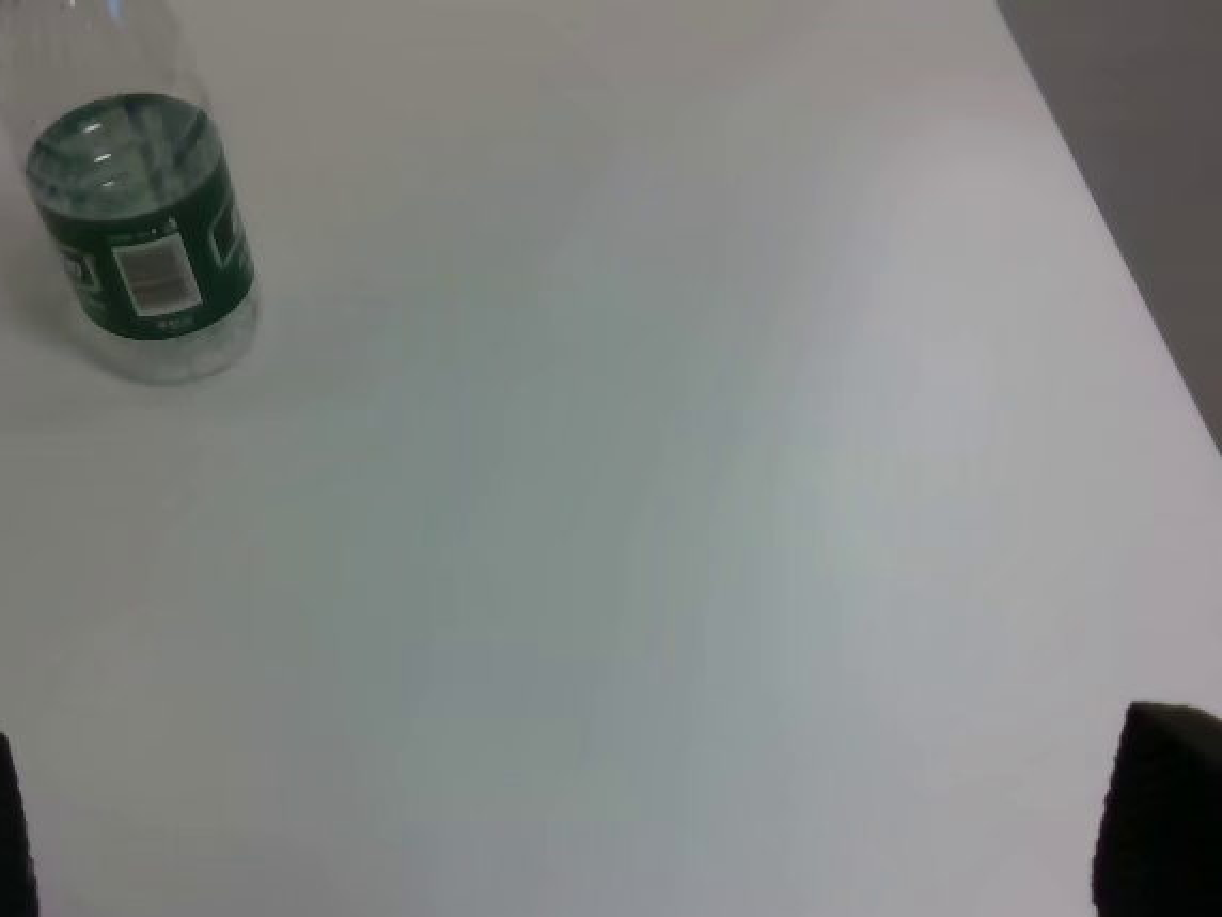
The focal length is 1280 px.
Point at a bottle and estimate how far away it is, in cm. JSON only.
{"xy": [103, 107], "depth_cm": 37.4}
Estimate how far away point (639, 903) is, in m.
0.332
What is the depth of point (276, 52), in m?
0.557
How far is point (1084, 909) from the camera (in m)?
0.330
